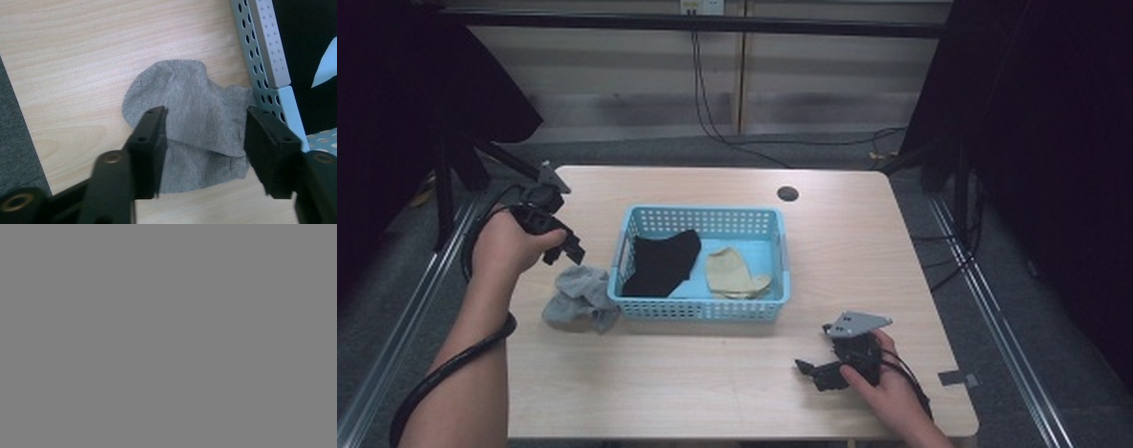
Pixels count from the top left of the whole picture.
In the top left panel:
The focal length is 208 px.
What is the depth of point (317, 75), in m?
0.229
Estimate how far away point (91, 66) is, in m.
0.205
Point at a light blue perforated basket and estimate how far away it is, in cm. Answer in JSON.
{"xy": [270, 52], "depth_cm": 14.0}
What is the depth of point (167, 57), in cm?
21.2
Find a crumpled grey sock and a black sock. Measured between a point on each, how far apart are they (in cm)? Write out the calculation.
Crumpled grey sock: at (194, 119), depth: about 20.8 cm
Black sock: at (318, 43), depth: about 22.1 cm
Difference in the image plane: about 15.7 cm
Depth difference = 22.1 - 20.8 = 1.3 cm
Total distance = sqrt(difference in the image plane^2 + depth difference^2) = sqrt(15.7^2 + 1.3^2) = 15.8 cm
